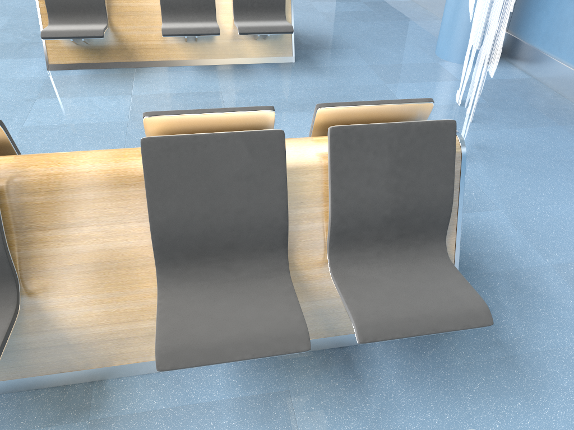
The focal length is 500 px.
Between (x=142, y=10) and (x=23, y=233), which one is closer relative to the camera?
(x=23, y=233)

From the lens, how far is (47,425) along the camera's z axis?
1772 millimetres

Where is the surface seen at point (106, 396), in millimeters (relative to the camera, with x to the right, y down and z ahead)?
(-680, 685, 1871)

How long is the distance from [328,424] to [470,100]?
2.23 meters

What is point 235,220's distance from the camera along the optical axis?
178 centimetres

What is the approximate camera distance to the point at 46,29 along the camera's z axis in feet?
13.5

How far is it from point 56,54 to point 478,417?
4393mm

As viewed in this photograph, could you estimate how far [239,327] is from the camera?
5.37ft

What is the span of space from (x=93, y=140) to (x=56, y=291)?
6.28ft

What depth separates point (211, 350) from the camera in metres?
1.57

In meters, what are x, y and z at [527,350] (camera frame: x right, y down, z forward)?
(1.02, 0.58, 2.12)

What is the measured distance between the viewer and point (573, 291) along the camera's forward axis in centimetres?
241

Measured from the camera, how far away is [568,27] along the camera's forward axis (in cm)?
432

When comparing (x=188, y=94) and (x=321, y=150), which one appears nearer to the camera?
(x=321, y=150)

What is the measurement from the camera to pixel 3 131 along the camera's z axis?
174 cm

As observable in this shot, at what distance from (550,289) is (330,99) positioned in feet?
7.85

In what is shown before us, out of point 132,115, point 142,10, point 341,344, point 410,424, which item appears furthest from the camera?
point 142,10

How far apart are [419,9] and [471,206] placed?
4657mm

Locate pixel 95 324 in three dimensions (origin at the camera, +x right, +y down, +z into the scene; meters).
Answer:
(-0.72, 0.41, 1.86)

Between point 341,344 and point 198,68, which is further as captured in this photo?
point 198,68

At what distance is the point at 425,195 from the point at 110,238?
1181mm

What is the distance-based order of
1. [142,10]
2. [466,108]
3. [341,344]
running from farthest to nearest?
[142,10] → [466,108] → [341,344]

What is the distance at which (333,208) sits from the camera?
72.4 inches
